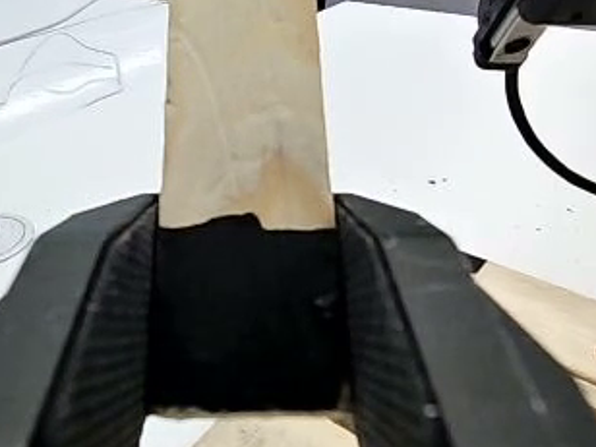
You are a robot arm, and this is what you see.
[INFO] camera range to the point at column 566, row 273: 33 cm.
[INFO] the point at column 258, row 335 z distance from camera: 9 cm.
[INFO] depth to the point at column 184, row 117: 9 cm.
